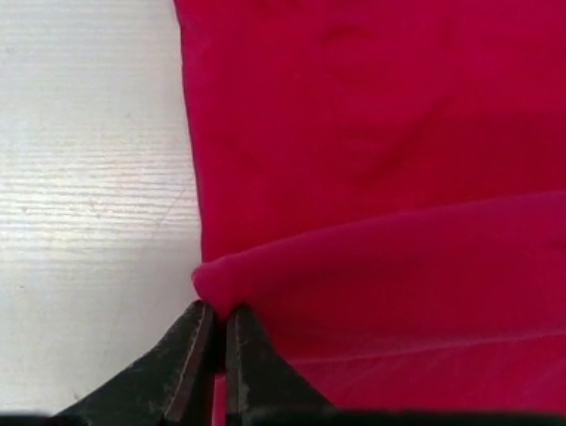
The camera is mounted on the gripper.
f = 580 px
Operator: Distance from the spot at (27, 241) to the spot at (353, 164)?
1) 0.723 m
2) 0.339 m
3) 0.159 m
4) 1.540 m
Robot: 3)
Operator: Give me the direct distance from the spot at (353, 146) to the spot at (310, 103).
1) 0.004 m
2) 0.016 m
3) 0.030 m
4) 0.008 m
Robot: 3)
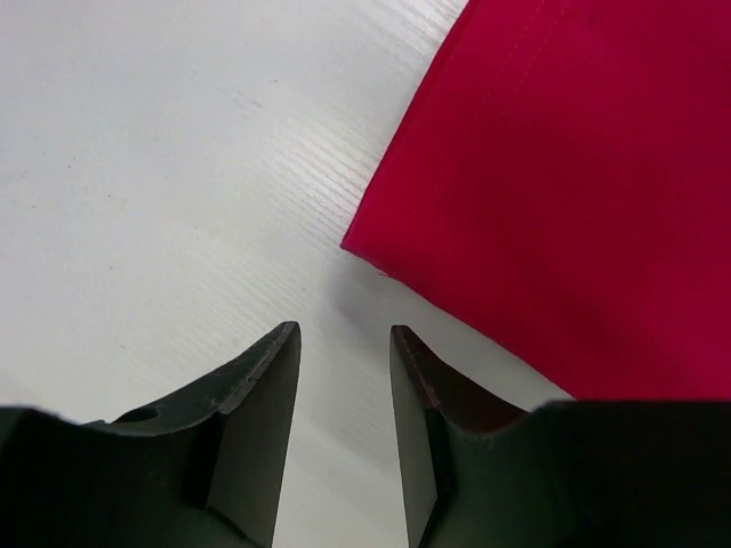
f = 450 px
Operator: Distance from the spot at (27, 228) to the spot at (603, 119)?
1) 0.498 m
2) 0.229 m
Robot: 2)
Operator: Give me the direct distance from the spot at (597, 379) to the spot at (110, 355).
1) 0.854 m
2) 0.210 m
3) 0.423 m
Robot: 2)
